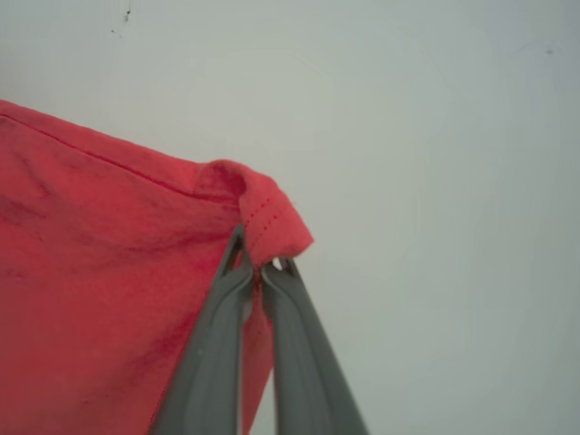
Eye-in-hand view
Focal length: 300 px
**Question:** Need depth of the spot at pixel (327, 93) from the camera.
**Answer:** Roughly 0.25 m from the viewpoint.

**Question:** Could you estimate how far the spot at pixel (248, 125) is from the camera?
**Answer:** I'd estimate 0.25 m.

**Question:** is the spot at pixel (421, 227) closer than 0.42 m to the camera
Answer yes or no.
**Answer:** yes

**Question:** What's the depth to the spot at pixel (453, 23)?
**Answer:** Close to 0.25 m.

